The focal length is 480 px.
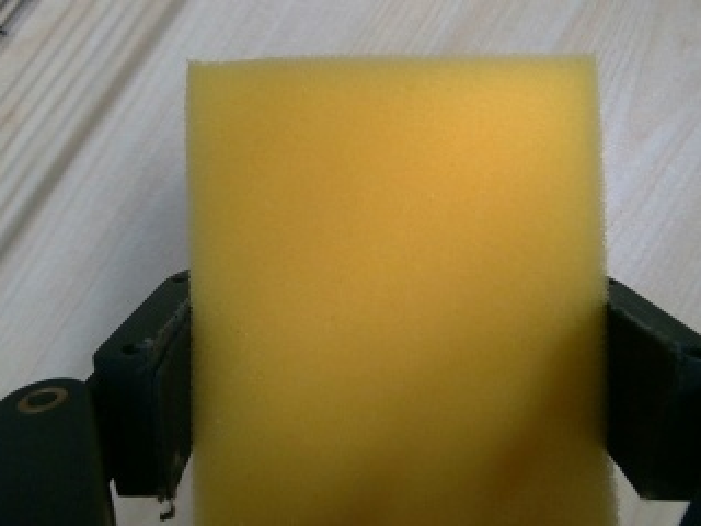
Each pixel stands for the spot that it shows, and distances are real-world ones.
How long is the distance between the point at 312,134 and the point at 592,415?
64 millimetres

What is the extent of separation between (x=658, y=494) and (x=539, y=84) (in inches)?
2.52

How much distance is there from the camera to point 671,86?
160mm

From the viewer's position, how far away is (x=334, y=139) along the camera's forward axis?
0.236 feet

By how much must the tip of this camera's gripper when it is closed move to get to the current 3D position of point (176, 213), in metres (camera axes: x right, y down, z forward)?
(-0.061, -0.022, 0.030)

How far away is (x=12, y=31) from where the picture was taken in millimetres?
142

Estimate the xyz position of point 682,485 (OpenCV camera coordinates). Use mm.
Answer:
(49, 33, 70)

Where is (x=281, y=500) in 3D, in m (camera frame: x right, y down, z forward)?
(-0.011, 0.038, 0.075)

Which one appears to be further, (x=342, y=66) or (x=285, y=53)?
(x=285, y=53)

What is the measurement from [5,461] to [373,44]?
14.3 cm

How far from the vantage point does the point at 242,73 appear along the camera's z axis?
7.3cm

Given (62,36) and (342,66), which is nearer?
(342,66)

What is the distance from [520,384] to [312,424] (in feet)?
0.11

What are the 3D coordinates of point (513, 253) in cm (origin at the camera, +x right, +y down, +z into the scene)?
(2.5, -0.2, 7.4)

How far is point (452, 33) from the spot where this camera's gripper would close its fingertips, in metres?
0.10

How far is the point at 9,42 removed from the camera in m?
0.14

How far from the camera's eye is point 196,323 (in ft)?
0.25

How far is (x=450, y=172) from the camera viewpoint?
73 mm

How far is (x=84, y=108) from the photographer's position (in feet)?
0.47

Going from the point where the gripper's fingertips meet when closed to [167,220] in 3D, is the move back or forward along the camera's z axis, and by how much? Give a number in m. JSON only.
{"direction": "forward", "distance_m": 0.029}

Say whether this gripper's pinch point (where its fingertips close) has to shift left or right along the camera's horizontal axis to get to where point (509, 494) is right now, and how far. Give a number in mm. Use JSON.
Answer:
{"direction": "right", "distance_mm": 17}

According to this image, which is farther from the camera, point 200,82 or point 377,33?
point 377,33

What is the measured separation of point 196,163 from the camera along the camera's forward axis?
0.07 m
